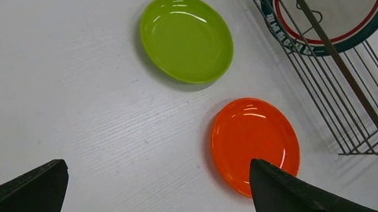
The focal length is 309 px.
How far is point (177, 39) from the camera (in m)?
0.463
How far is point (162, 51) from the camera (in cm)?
44.8
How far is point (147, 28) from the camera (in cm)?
44.6
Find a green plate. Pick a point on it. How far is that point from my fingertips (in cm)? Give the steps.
Where the fingertips would meet: pixel (155, 165), depth ≈ 14.9 cm
Green plate: pixel (187, 37), depth ≈ 47.0 cm
Forward = object depth − fingertip depth = 47.0 − 14.9 = 32.1 cm
Right of the fingertips ≈ 3.5 cm
Down from the fingertips ≈ -16.2 cm
Straight-line distance = √(forward² + right² + down²) = √(32.1² + 3.5² + (-16.2)²) = 36.1 cm
